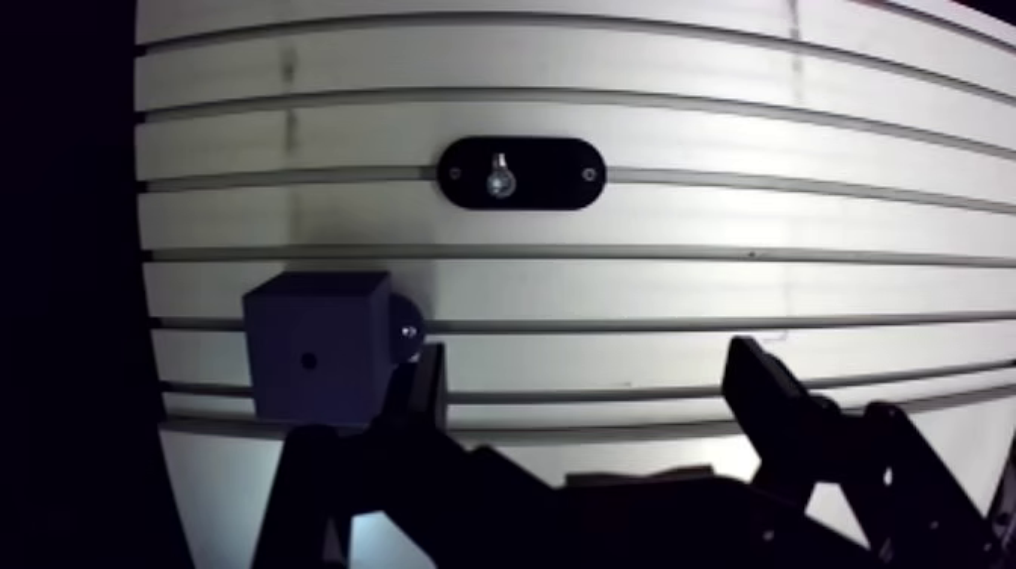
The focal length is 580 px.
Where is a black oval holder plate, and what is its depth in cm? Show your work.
Pixel: (555, 165)
Edges: (437, 173), (605, 173)
Size in pixels = 605 - 437 = 168 px
Actual size ≈ 10.4 cm
Depth = focal length · actual size / size in pixels = 580 · 10.4 / 168 = 35.9 cm
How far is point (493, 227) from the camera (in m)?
0.368
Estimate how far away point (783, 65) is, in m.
0.344
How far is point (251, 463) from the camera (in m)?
0.389
